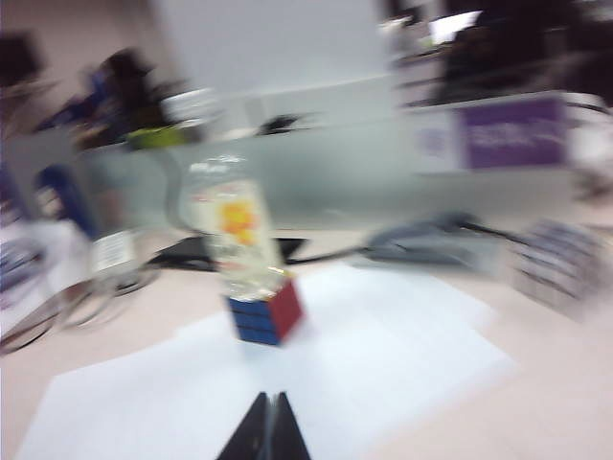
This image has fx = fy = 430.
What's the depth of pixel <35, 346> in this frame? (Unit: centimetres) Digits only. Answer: 55.9
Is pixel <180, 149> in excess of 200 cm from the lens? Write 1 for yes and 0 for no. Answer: 0
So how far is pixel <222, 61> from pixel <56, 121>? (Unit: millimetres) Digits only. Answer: 3010
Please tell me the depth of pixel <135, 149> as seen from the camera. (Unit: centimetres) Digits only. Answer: 103.5
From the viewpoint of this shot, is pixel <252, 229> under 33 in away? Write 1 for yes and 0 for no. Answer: 1
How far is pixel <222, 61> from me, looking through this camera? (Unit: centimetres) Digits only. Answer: 89.9
